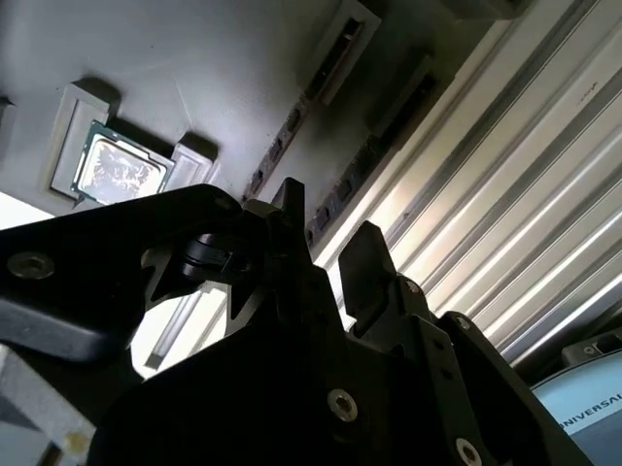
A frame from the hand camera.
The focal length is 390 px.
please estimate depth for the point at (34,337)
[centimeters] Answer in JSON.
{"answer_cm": 6.1}
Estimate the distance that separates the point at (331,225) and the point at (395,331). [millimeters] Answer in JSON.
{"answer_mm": 79}
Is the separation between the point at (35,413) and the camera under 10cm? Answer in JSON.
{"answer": true}
